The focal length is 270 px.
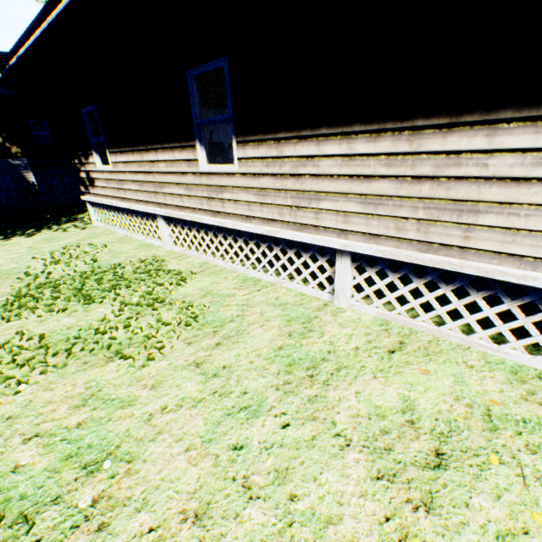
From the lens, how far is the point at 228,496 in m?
1.96

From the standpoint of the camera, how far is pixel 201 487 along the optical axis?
2.03 meters

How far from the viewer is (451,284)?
10.5 ft

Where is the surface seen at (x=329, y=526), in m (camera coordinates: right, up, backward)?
(0.38, -1.68, -1.78)

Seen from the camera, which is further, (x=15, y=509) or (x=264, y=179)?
(x=264, y=179)

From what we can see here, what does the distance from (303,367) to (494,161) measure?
2.78 meters

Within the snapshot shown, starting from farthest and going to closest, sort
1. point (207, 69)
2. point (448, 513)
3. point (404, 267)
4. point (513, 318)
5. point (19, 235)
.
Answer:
point (19, 235), point (207, 69), point (513, 318), point (404, 267), point (448, 513)

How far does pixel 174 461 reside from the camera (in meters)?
2.20

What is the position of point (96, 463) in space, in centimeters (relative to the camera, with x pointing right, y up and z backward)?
(-142, -158, -222)

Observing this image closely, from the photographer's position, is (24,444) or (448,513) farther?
(24,444)

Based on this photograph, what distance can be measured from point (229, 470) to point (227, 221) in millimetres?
3938

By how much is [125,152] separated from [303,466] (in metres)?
7.59

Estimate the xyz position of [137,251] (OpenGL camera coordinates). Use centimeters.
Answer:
(-354, 53, -719)

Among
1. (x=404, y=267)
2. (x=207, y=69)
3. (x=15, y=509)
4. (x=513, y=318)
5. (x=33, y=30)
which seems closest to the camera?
(x=15, y=509)

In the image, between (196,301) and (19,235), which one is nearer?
(196,301)

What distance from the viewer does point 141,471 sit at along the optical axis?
7.06 ft

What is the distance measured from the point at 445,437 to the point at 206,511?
1.98 meters

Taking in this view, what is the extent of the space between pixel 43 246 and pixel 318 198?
8518 millimetres

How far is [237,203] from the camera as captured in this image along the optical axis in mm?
4891

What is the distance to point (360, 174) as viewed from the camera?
11.0ft

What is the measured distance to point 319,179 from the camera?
3707mm

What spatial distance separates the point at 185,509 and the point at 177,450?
46 centimetres

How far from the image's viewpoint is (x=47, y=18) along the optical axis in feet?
14.7
